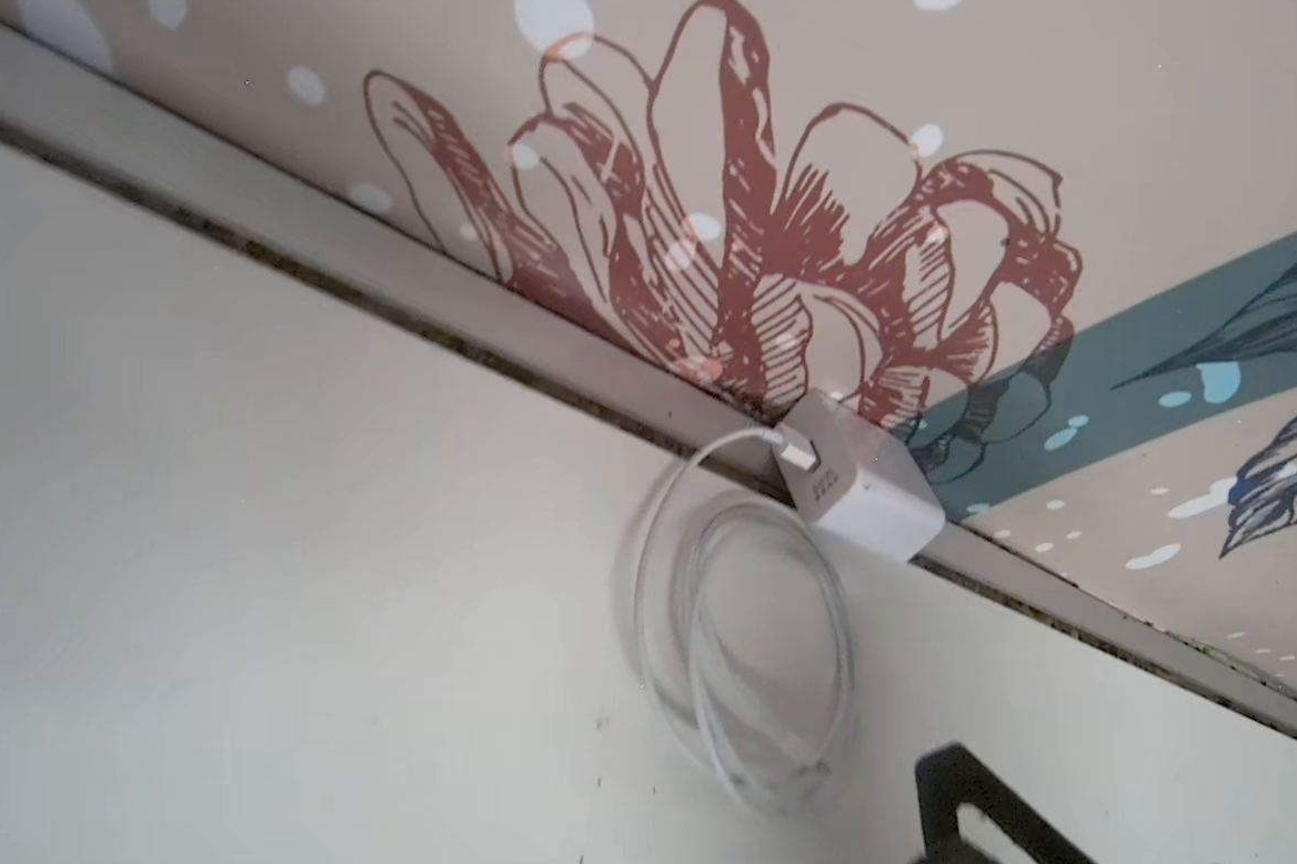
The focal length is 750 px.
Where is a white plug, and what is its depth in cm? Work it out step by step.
Location: (858, 486)
Edge pixels: (781, 437), (936, 533)
Apparent size = sqrt((936 - 781)^2 + (533 - 437)^2) = 182 px
Physical size ≈ 6.8 cm
Depth = focal length * physical size / apparent size = 750 * 6.8 / 182 = 28.0 cm
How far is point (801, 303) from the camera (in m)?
0.248
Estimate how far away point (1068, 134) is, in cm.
18.5
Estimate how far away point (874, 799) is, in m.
0.269
